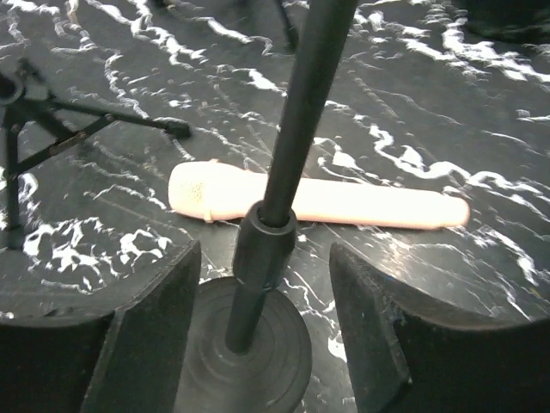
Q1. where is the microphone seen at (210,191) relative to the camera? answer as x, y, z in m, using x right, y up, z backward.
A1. (-0.043, 0.013, -0.253)

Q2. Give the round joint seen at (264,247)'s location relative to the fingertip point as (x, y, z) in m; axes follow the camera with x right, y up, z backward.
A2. (0.000, 0.004, 0.025)

